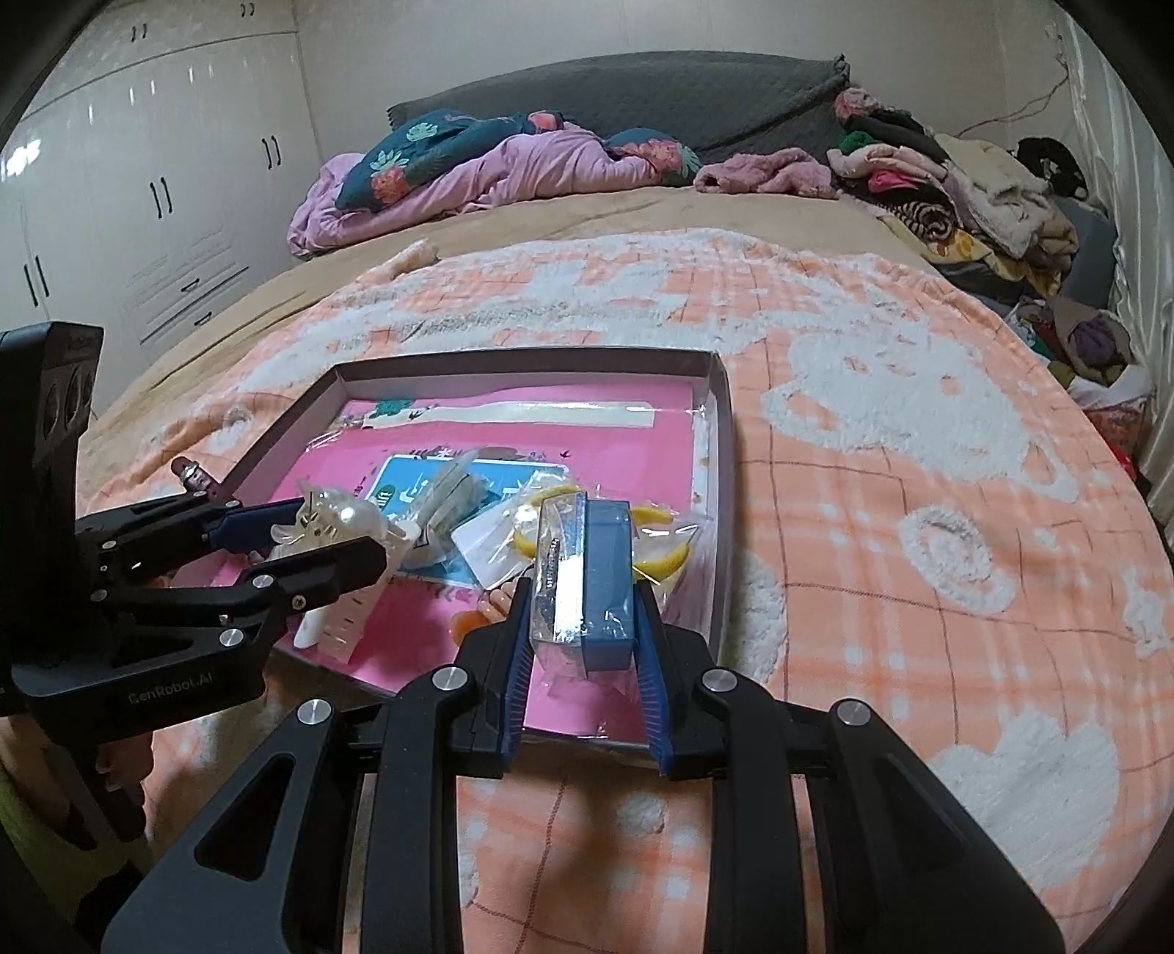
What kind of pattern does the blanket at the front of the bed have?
It has an orange and white plaid pattern with fluffy white raised shapes.
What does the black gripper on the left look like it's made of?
It looks like it's mostly hard black plastic, with metal screws or pins at the joints.
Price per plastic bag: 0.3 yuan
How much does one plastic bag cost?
One plastic bag costs 0.3 yuan.
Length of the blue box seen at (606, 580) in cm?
4.5 centimeters
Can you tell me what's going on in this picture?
Two black grippers are handling small items over a shallow, pink-lined box on a bed, with wardrobes and piles of bedding and clothes in the background.
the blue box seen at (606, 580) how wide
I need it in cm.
1.2 centimeters
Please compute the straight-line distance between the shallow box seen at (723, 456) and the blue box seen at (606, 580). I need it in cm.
12.1 centimeters
